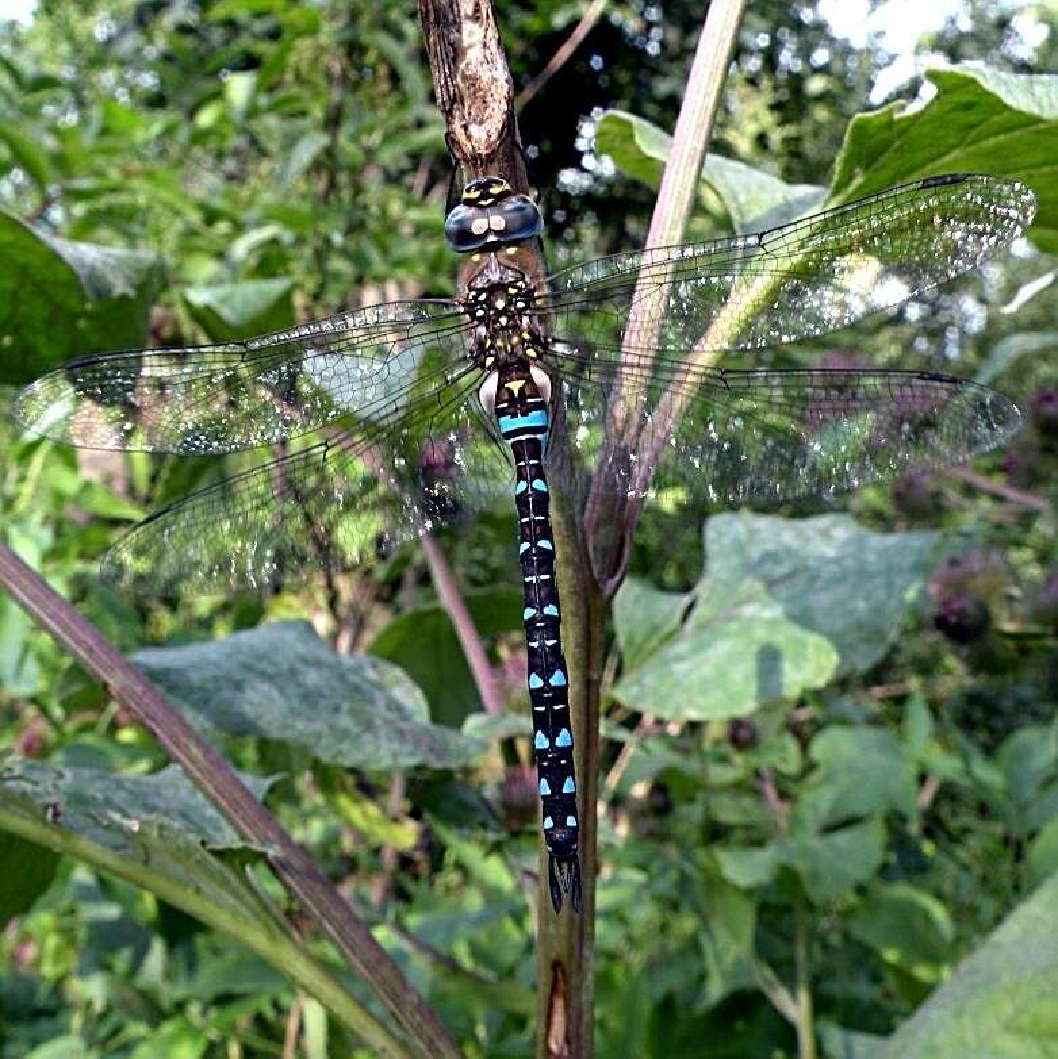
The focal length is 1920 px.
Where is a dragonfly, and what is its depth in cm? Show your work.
Pixel: (549, 410)
Opposite edges: (30, 426), (1028, 223)
Apparent size = √((1028 − 30)² + (426 − 223)²) = 1018 px
Real size ≈ 8.8 cm
Depth = focal length × real size / apparent size = 1920 × 8.8 / 1018 = 16.6 cm
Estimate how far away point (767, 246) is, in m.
0.15
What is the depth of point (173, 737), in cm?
13.4
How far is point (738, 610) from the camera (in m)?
0.17
